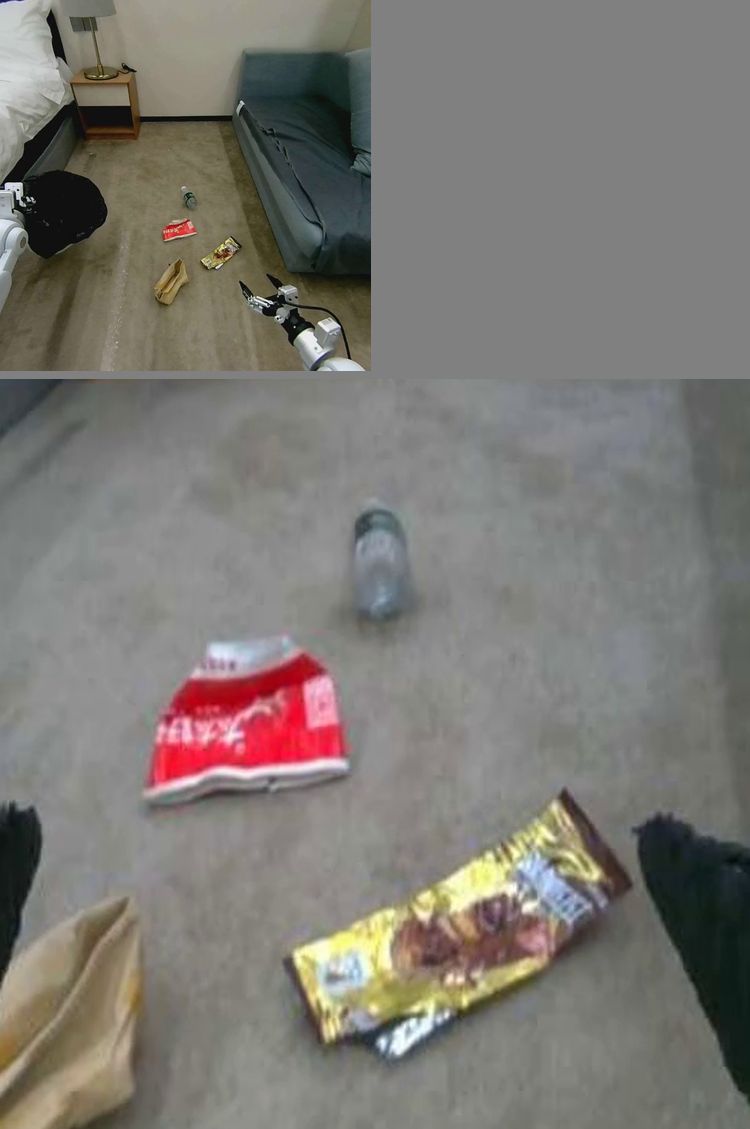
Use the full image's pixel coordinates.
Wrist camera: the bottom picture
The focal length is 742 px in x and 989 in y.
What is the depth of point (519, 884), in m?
0.47
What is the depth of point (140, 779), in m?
0.64
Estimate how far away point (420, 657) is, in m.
0.67
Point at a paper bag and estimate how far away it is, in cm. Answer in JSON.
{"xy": [57, 1052], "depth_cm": 40.9}
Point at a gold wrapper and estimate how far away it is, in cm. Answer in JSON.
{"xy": [457, 917], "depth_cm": 46.3}
